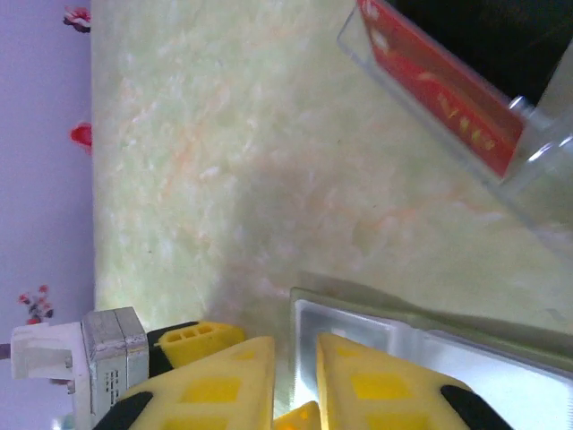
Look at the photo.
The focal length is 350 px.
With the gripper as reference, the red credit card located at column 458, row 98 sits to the right.
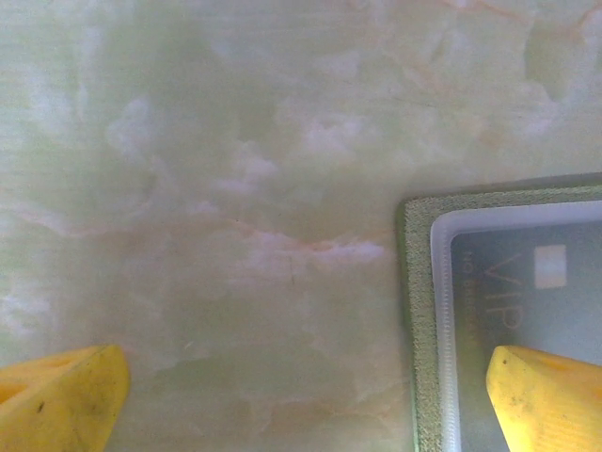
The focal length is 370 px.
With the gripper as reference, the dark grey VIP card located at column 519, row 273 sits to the right.
